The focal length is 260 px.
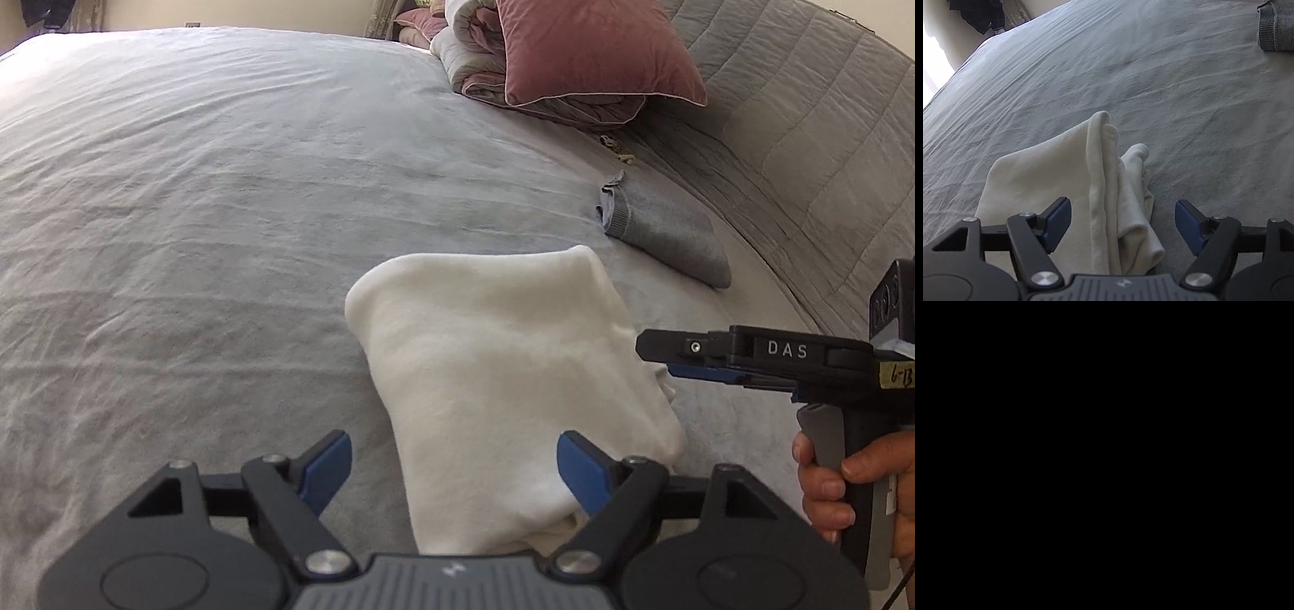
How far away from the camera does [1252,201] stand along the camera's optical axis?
173mm

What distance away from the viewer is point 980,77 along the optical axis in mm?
931

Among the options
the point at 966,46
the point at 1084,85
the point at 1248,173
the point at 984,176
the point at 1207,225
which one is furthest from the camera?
the point at 966,46

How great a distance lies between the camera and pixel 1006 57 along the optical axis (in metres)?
0.931

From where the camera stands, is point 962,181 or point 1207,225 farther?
point 962,181

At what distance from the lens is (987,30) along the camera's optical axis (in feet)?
6.882

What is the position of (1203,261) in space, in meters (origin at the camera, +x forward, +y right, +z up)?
(0.065, 0.026, -0.031)

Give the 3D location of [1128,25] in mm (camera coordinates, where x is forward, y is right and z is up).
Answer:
(562, 44, 292)

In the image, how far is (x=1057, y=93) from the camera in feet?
1.515

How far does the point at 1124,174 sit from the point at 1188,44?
28.1cm

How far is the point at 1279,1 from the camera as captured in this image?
267 mm

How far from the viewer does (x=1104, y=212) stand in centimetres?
16.9

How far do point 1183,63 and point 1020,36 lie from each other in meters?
1.088

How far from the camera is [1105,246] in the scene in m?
0.158

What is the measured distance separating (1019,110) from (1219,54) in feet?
1.208

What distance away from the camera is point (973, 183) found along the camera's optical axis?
37.9 centimetres

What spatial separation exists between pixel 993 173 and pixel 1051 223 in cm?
17.8

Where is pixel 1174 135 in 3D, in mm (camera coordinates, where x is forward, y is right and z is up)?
(261, 67, 15)

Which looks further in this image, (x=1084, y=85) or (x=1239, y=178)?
(x=1084, y=85)

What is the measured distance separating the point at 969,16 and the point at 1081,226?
8.477 feet

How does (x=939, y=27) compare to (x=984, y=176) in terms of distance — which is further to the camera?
(x=939, y=27)

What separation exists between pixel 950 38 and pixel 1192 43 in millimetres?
2467

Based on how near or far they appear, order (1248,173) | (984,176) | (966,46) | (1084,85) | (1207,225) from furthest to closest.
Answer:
(966,46), (1084,85), (984,176), (1248,173), (1207,225)
